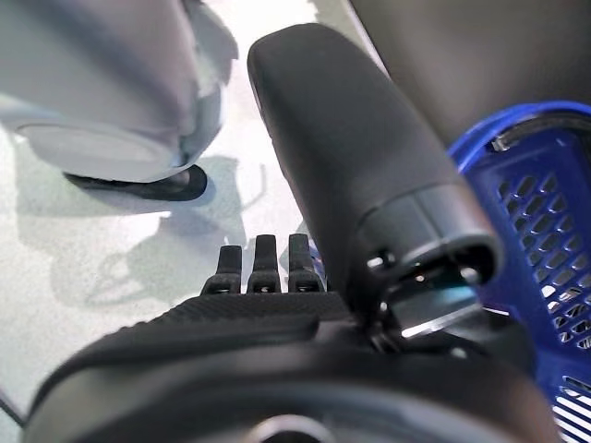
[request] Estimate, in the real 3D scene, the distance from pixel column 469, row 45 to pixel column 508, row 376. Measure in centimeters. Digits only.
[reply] 46.8
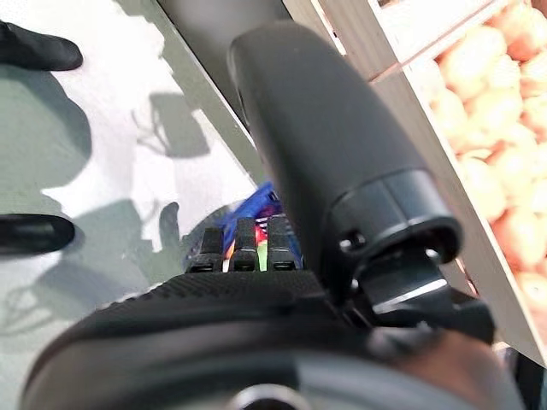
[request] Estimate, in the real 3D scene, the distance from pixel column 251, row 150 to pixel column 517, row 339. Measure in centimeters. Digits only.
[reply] 57.0
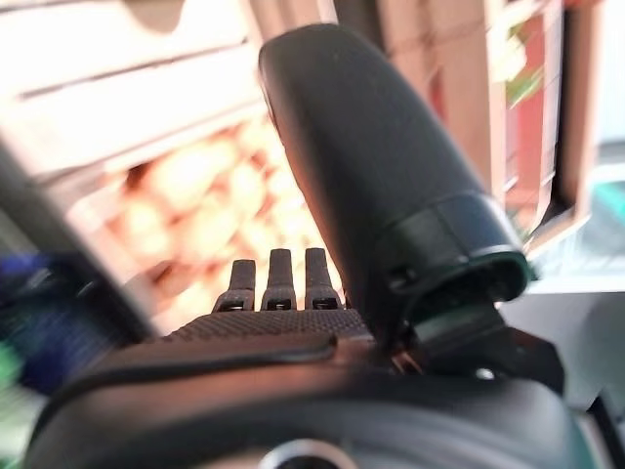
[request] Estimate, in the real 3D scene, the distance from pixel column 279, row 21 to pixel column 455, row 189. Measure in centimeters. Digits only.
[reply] 44.4
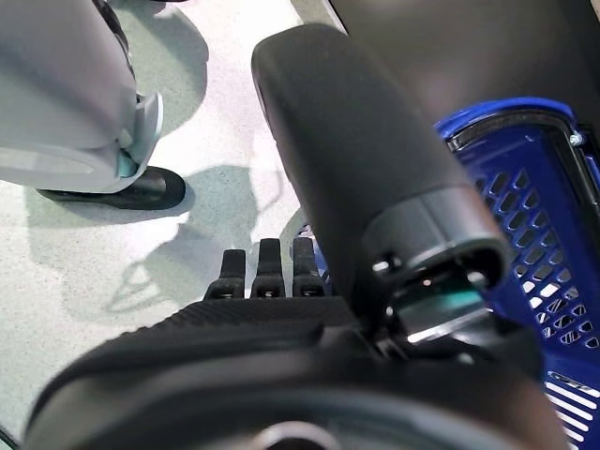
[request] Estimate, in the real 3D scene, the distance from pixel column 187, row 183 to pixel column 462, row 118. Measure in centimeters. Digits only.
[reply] 38.0
